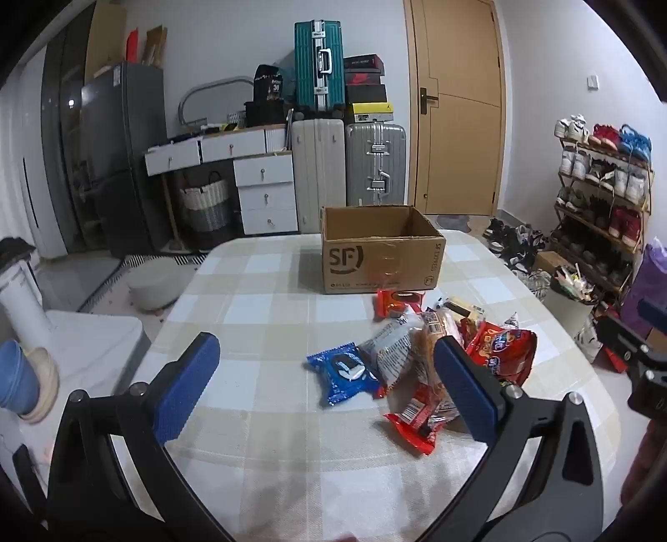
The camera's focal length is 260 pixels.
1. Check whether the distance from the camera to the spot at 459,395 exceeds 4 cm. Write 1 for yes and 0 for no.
1
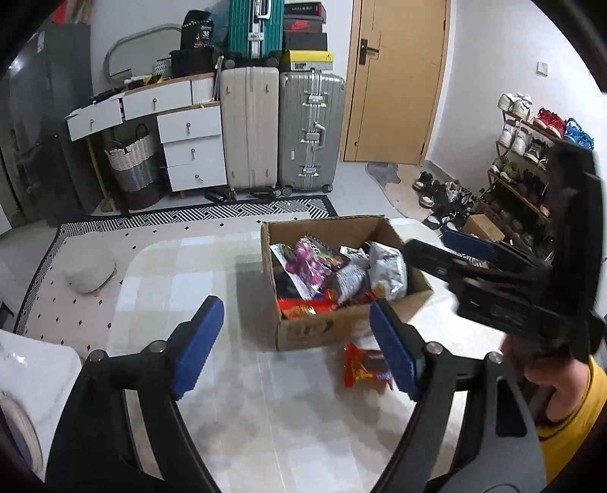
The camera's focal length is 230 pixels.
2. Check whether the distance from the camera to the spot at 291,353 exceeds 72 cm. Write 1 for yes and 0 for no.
0
